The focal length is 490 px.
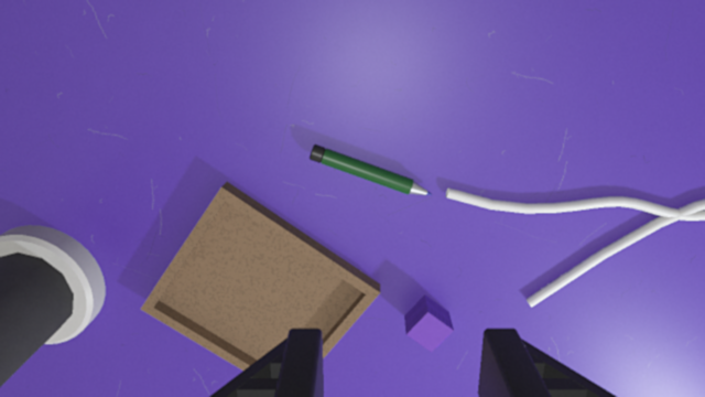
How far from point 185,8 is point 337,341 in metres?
0.247

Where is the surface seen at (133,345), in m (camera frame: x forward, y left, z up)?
(0.388, 0.172, -0.116)

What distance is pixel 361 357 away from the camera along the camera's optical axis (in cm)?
38.2

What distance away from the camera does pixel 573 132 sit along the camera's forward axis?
316 mm

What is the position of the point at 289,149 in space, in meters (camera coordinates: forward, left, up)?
(0.328, 0.042, 0.033)

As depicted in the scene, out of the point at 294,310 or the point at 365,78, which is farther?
the point at 294,310

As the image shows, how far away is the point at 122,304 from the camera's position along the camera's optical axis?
376 millimetres

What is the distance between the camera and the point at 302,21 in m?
0.300

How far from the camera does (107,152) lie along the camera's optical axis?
33.5 centimetres

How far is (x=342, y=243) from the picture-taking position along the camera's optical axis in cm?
35.0

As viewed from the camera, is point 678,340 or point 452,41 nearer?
point 452,41

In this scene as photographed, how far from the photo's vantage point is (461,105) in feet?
1.027

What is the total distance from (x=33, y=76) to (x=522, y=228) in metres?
0.340

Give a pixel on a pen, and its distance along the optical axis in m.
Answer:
[366, 171], 0.319 m

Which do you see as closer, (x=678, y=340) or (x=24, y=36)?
(x=24, y=36)

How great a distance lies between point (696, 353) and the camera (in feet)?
1.204

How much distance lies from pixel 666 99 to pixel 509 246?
13.4cm

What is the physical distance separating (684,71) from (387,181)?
193 mm

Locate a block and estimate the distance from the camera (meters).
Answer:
[427, 323], 0.341 meters

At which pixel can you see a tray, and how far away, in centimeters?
(256, 282), 36.0 centimeters
